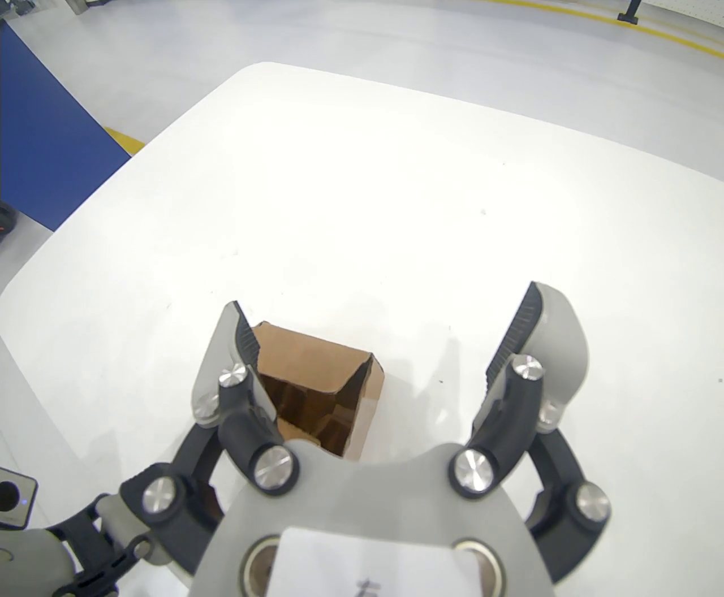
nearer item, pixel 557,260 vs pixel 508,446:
Pixel 508,446
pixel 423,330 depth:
24.5 centimetres
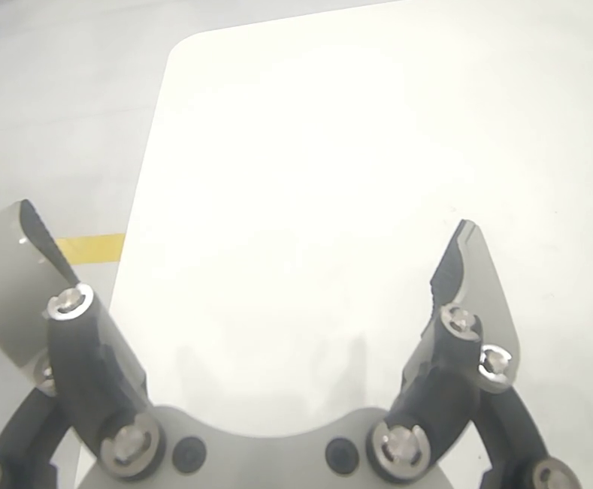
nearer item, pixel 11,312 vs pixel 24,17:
Pixel 11,312
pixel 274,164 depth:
36.8 centimetres
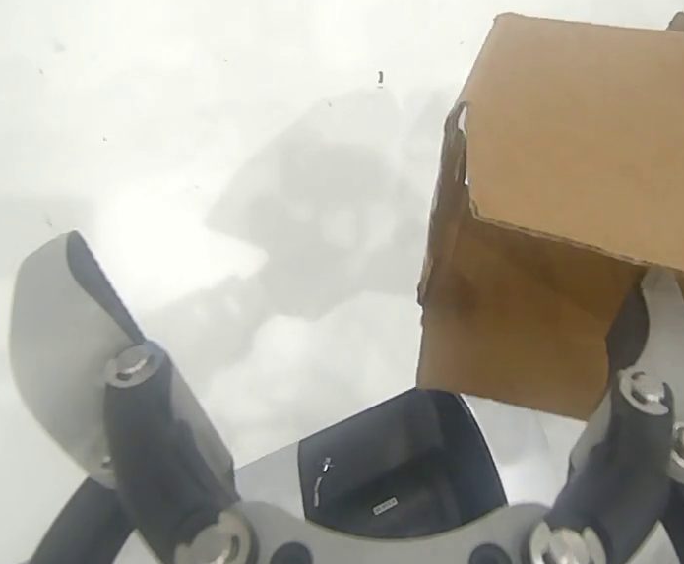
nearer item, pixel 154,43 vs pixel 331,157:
Pixel 154,43
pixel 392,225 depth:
31.7 centimetres
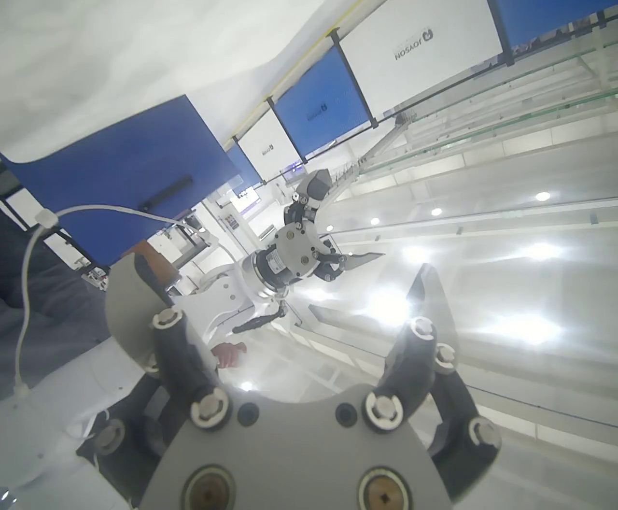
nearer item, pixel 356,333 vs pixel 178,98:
Pixel 178,98
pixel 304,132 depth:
362.6 centimetres
